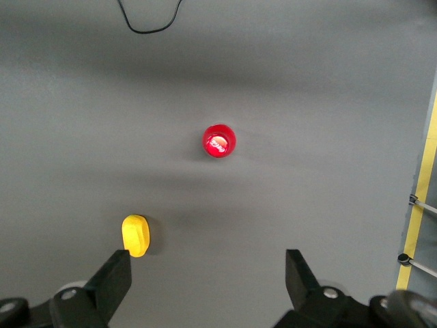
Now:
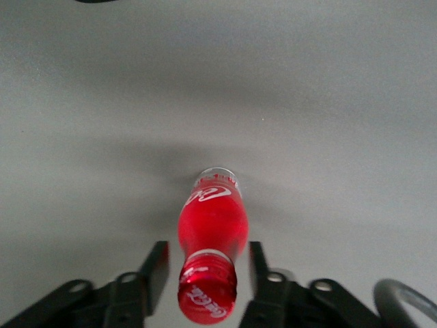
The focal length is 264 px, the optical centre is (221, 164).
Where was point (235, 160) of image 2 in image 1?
[230, 118]
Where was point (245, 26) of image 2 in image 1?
[232, 41]
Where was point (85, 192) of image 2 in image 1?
[143, 141]
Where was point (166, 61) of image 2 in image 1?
[189, 63]
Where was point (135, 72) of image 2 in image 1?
[171, 70]
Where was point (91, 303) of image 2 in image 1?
on the gripper
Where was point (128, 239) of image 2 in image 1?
[169, 169]
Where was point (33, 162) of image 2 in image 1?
[113, 125]
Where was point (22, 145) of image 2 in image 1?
[108, 115]
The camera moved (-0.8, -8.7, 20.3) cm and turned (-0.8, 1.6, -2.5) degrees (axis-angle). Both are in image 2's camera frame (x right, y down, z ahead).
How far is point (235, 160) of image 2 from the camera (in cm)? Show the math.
Match in image 1: (230, 118)
Lens distortion: small
With the camera's turn undone = (230, 118) rotated by (0.8, -1.6, 2.5) degrees = (225, 115)
Parallax in y = 115 − 160 = -45 px
Pixels from centre = 115 − 164 = -49 px
Depth = (focal length × move down − pixels from centre × move ahead) / parallax = (264 × (-8.7) − (-49) × 20.3) / (-45) = (-2296.8 − (-994.7)) / (-45) = -1302.1 / (-45) = 28.9 cm
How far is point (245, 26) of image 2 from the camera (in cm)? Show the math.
Match in image 1: (232, 41)
Lens distortion: small
With the camera's turn undone = (232, 41) rotated by (0.8, -1.6, 2.5) degrees = (230, 37)
Parallax in x = 230 − 245 = -15 px
Pixels from centre = 230 − 221 = 9 px
Depth = (focal length × move right − pixels from centre × move ahead) / parallax = (264 × (-0.8) − 9 × 20.3) / (-15) = (-211.2 − 182.7) / (-15) = -393.9 / (-15) = 26.3 cm
